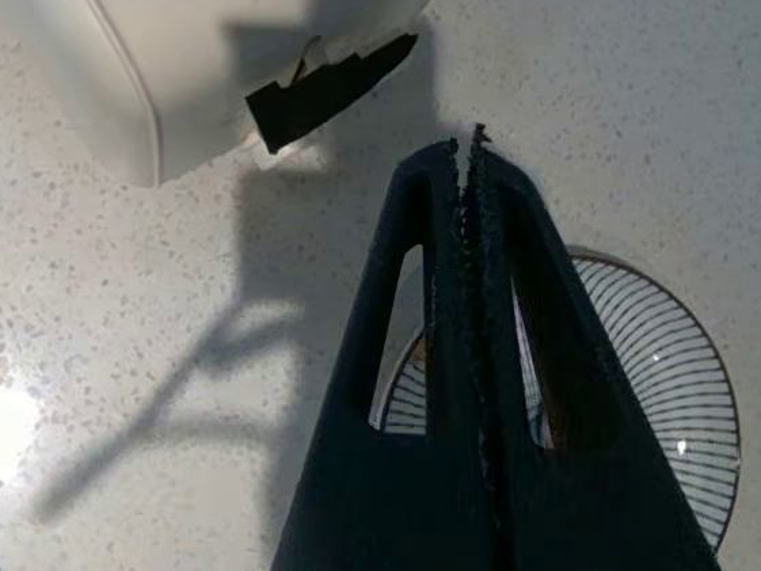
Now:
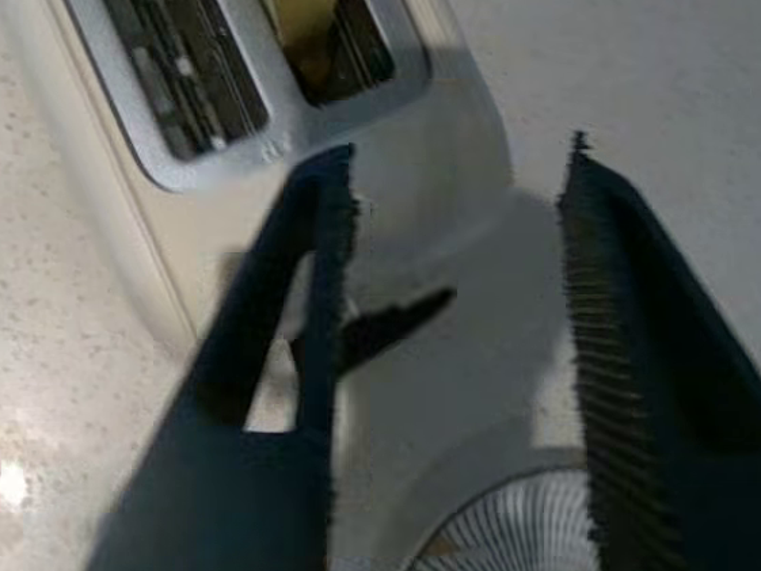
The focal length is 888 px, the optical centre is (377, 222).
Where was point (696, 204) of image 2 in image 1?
out of view
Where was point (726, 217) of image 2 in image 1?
[686, 5]
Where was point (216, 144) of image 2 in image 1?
out of view
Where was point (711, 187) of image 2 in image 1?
out of view
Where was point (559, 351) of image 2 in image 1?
[530, 152]
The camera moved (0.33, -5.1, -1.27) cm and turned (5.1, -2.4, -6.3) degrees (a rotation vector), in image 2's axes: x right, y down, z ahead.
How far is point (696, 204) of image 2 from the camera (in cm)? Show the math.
Match in image 1: out of view, so can't triangulate
Depth ~ 47.6 cm
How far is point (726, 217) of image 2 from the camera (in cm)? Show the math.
Match in image 1: (686, 5)
Lens distortion: small
Corrected for the turn = (686, 5) rotated by (-5.1, 2.4, 6.3) degrees = (741, 121)
Disparity in y = 121 - 217 = -96 px
Pixels from centre = 121 - 222 = -101 px
Depth = (focal length * move down - pixels from centre * move ahead) / disparity = (888 * (-5.1) - (-101) * (-1.27)) / (-96) = (-4528.8 - 128.27) / (-96) = -4657.07 / (-96) = 48.5 cm
